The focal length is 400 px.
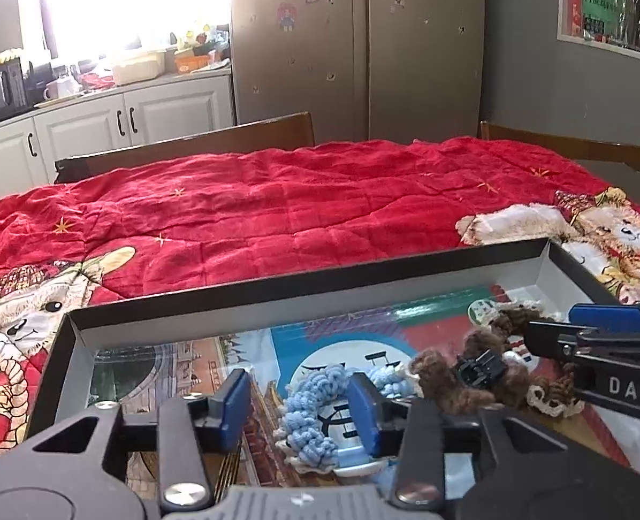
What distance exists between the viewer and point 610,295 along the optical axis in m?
0.200

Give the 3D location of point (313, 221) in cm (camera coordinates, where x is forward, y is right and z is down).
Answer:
(35.2, -0.6, -3.4)

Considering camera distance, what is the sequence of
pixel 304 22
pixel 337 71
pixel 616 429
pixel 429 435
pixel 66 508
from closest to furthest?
1. pixel 66 508
2. pixel 429 435
3. pixel 616 429
4. pixel 304 22
5. pixel 337 71

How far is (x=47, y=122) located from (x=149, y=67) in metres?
0.513

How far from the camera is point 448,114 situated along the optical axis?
137.5 cm

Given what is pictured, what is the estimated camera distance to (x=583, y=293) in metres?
0.222

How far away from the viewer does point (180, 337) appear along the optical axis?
0.701ft

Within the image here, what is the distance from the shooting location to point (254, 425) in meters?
0.173

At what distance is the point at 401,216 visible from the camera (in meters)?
0.357

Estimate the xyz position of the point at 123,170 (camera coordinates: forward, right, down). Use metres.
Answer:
(0.456, -0.249, -0.117)

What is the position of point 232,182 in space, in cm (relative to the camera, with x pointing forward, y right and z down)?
(43.2, -9.7, -8.8)

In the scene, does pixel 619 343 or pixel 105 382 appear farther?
pixel 105 382

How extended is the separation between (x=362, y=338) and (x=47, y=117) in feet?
5.834

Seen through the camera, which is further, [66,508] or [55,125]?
[55,125]

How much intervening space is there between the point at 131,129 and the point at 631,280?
67.51 inches

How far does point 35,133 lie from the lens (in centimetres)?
136.4

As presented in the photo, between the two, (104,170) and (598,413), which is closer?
(598,413)

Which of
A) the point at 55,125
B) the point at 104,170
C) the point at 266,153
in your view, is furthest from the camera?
the point at 55,125

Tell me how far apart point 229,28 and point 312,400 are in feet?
4.075

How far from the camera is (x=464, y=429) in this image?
0.088 meters

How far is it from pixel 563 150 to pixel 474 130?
80.9 centimetres

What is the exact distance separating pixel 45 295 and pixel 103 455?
26.2cm

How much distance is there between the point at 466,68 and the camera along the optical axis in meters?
1.294
